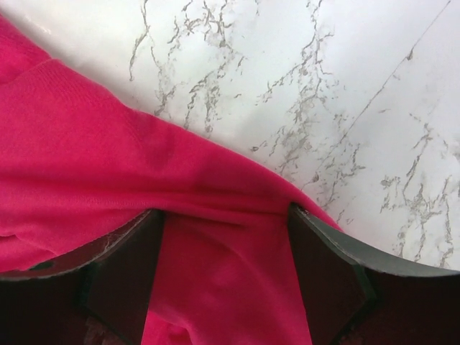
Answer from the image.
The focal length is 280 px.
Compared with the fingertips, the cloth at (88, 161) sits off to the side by 6.7 centimetres left.
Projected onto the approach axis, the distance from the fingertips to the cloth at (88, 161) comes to 1.4 centimetres.
